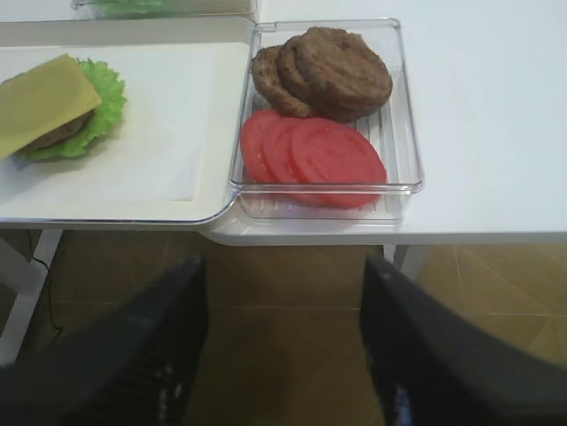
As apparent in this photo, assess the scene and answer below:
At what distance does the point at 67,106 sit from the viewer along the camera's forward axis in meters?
0.359

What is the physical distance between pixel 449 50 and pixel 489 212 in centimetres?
19.6

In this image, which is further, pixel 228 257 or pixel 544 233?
pixel 228 257

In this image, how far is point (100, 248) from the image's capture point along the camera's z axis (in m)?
1.197

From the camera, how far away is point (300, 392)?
38.63 inches

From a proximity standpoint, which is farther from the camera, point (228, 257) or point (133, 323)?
point (228, 257)

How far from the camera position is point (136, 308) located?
87 mm

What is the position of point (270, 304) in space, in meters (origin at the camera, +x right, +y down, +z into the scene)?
(-0.039, 0.267, 1.098)

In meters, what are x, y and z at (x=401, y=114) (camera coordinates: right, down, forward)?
(0.105, -0.077, 0.393)

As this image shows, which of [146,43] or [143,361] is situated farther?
[146,43]

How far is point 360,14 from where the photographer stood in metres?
0.485

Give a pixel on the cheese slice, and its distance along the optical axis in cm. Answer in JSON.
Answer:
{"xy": [41, 102], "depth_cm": 36.3}

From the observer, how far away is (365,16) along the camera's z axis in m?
0.482

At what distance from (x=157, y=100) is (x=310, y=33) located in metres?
0.163

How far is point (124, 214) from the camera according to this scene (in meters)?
0.336

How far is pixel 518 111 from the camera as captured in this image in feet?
1.282

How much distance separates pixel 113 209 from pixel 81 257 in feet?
3.124

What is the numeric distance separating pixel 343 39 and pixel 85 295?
39.69 inches
